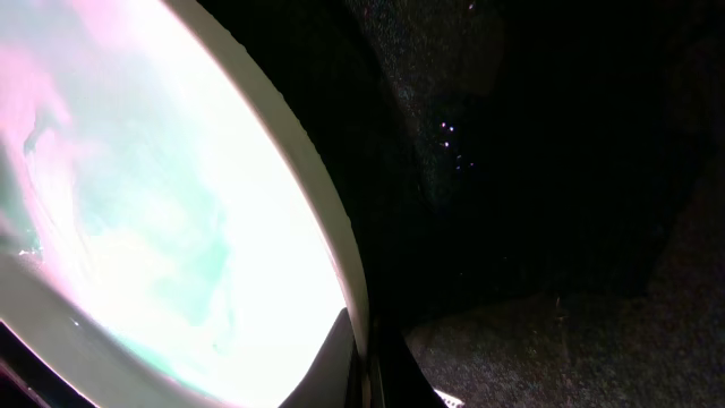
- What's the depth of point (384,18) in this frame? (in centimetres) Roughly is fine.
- about 7 cm
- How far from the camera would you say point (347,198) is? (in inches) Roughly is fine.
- about 3 in
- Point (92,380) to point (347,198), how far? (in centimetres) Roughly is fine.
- about 17 cm
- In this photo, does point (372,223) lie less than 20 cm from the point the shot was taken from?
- yes
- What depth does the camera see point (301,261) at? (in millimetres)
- about 99 mm
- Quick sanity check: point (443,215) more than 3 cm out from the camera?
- yes
